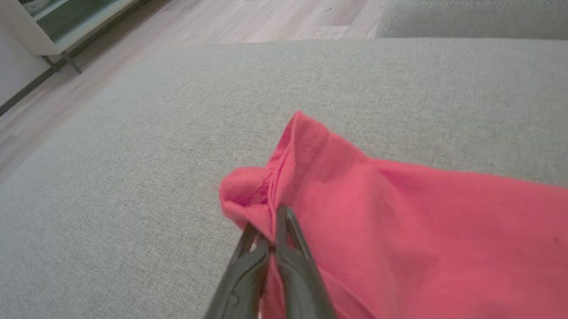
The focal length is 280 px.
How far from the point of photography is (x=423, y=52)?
26.9 cm

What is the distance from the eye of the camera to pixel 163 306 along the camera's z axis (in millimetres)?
157

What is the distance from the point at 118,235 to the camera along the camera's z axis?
0.670 feet

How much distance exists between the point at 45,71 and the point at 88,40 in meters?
0.361

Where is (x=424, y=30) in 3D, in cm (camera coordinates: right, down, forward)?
(20.7, -19.1, 44.1)

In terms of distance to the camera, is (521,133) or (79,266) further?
(79,266)

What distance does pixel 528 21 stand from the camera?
37.3cm

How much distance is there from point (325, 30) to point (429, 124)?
3.602ft

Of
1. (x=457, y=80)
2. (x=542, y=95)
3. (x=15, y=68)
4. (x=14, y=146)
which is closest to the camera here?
(x=542, y=95)

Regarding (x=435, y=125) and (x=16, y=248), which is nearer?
(x=435, y=125)

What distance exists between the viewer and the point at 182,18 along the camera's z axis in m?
1.794

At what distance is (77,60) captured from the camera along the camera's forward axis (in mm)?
1822

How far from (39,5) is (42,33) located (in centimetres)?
22.0

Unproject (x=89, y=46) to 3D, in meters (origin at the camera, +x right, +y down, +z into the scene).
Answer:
(-1.388, -0.810, 1.968)

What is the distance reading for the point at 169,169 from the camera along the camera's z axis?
23.8 centimetres

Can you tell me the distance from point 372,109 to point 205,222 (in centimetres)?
15.1

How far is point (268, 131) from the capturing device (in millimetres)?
234
